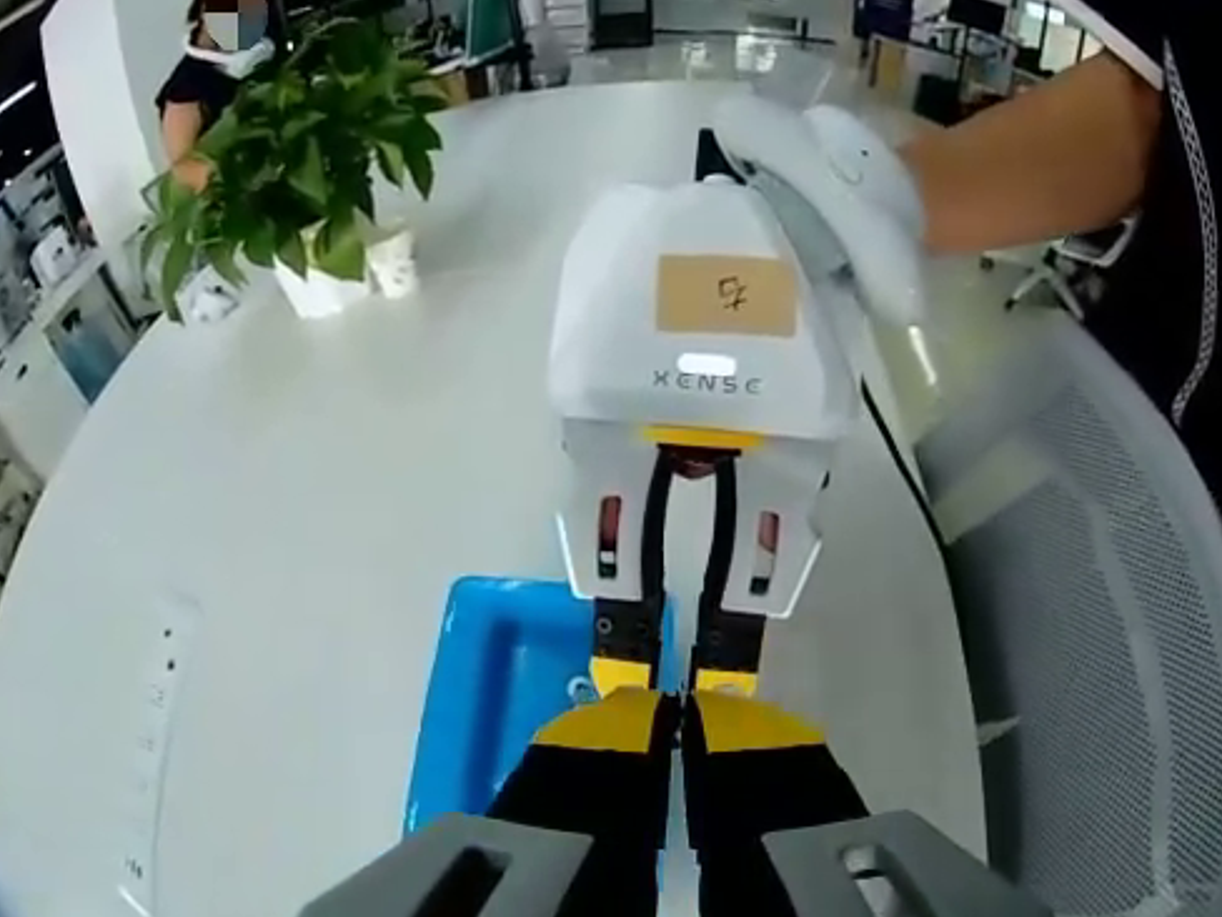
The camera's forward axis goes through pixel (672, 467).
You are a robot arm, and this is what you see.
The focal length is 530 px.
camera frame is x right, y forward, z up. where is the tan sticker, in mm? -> 6, 92, 29
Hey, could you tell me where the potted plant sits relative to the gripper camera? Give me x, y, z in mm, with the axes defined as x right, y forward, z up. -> -325, 362, 337
